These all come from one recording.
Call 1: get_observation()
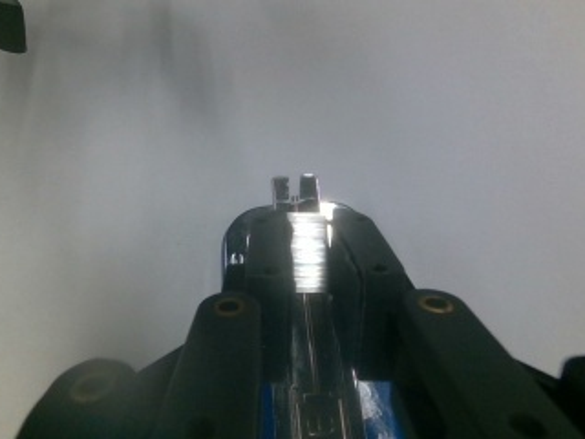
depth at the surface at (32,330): 6 inches
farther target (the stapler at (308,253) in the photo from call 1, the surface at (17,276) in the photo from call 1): the surface at (17,276) in the photo from call 1
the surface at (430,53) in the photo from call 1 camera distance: 9 inches
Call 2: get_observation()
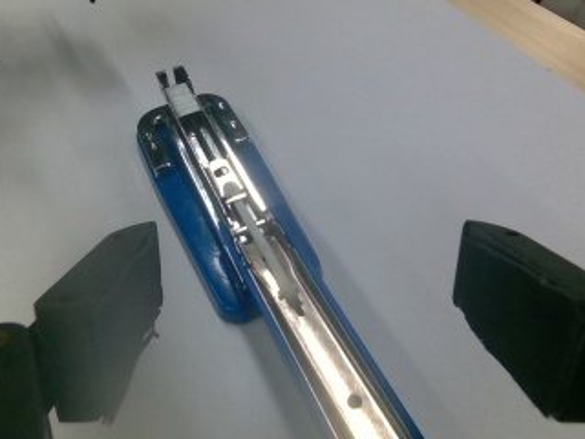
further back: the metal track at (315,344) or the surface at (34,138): the surface at (34,138)
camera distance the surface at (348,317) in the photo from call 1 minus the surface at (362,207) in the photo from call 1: -3 inches
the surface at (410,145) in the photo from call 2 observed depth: 9 inches
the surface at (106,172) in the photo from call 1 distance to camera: 7 inches
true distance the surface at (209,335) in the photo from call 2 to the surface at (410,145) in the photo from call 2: 6 inches
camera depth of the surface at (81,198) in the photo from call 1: 7 inches
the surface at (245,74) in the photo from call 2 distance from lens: 10 inches
